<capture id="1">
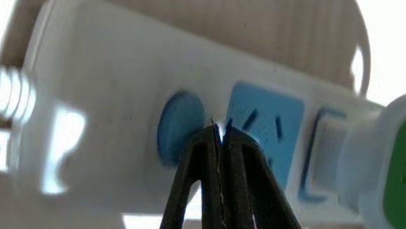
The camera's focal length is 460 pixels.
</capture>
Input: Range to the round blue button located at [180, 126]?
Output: around 14 cm
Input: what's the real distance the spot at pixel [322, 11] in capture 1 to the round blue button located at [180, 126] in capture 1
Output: around 9 cm
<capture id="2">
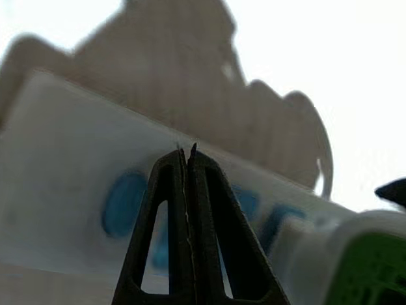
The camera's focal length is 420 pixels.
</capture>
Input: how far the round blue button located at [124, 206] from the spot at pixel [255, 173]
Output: around 5 cm
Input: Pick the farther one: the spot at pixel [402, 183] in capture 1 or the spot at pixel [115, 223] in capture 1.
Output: the spot at pixel [115, 223] in capture 1
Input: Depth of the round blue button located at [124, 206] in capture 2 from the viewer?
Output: around 13 cm
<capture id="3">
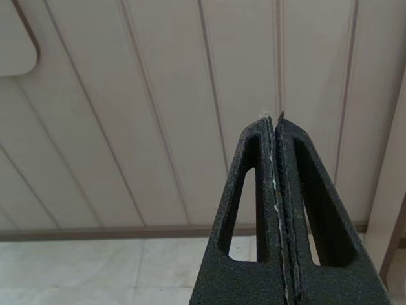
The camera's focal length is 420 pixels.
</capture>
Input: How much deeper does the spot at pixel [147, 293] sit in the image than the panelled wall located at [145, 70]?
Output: around 26 cm
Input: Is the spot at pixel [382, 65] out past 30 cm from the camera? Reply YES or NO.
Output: YES
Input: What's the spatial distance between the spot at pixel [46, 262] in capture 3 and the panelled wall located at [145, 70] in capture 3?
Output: around 60 cm
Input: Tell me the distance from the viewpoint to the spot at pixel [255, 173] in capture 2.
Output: around 16 cm
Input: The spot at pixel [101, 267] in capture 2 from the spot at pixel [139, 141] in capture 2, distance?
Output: around 4 cm
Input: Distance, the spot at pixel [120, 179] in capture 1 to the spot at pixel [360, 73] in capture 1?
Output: around 14 cm
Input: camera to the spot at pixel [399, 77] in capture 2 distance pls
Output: around 20 cm
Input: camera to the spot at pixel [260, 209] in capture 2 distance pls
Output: around 16 cm
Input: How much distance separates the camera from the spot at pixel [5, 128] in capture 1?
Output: around 11 cm
